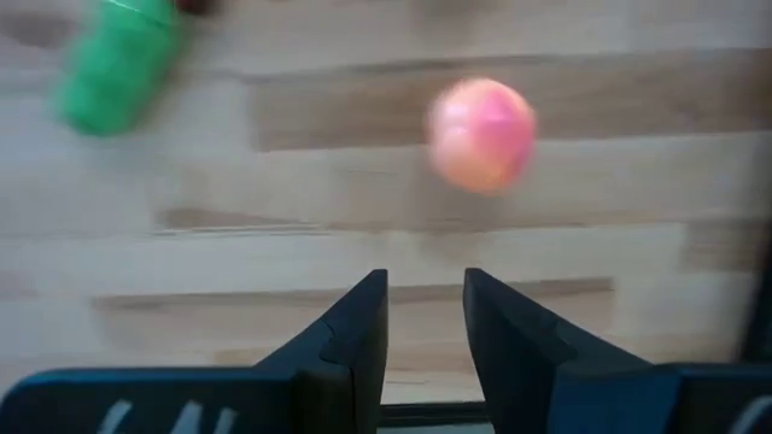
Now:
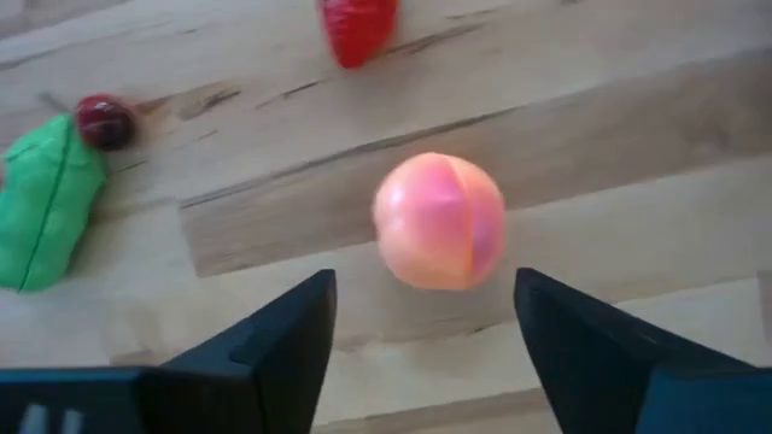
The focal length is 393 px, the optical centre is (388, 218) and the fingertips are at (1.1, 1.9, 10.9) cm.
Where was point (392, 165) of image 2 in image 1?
[444, 82]
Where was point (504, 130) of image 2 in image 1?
[536, 73]
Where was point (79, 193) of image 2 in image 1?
[161, 51]
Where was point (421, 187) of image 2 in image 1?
[480, 105]
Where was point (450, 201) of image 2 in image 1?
[503, 121]
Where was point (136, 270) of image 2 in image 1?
[196, 134]
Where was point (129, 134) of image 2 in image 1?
[214, 2]
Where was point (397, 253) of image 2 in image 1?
[452, 155]
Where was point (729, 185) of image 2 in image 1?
[690, 151]
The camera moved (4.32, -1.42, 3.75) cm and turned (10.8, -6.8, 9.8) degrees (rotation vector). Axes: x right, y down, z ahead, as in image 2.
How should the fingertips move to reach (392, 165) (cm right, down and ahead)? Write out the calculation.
Match in image 1: (444, 82)
Lens distortion: small
Without the rotation = (444, 82) rotated by (-10.8, 6.8, -9.8) degrees = (471, 147)
Parallax in x = 471 - 392 = 79 px
Pixels from centre = 471 - 388 = 83 px
Depth = (focal length · move right - pixels from centre · move ahead) / parallax = (393 · 4.32 - 83 · 3.75) / 79 = (1697.76 - 311.25) / 79 = 1386.51 / 79 = 17.6 cm
Right of the camera = (x - centre x) · depth / focal length = (392 - 388) · 17.6 / 393 = 0.2 cm
Down from the camera = (y - centre y) · depth / focal length = (165 - 218) · 17.6 / 393 = -2.4 cm
From the fingertips = (right, down, depth) - fingertips = (0.2, -2.4, 17.6) - (1.1, 1.9, 10.9) = (-0.9, -4.3, 6.7) cm
Would the fingertips close on that exact spot? no
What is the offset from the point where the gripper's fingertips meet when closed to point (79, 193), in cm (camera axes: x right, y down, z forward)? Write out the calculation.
Match in image 1: (161, 51)
Lens distortion: small
Without the rotation = (161, 51) rotated by (-10.8, 6.8, -9.8) degrees = (212, 172)
Parallax in x = 212 - 79 = 133 px
Pixels from centre = 212 - 388 = -176 px
Depth = (focal length · move right - pixels from centre · move ahead) / parallax = (393 · 4.32 - (-176) · 3.75) / 133 = (1697.76 - (-660)) / 133 = 2357.76 / 133 = 17.7 cm
Right of the camera ≈ -14.1 cm
Down from the camera ≈ -1.2 cm
From the fingertips = (right, down, depth) - fingertips = (-14.1, -1.2, 17.7) - (1.1, 1.9, 10.9) = (-15.2, -3.1, 6.8) cm
Would the fingertips close on that exact spot? no
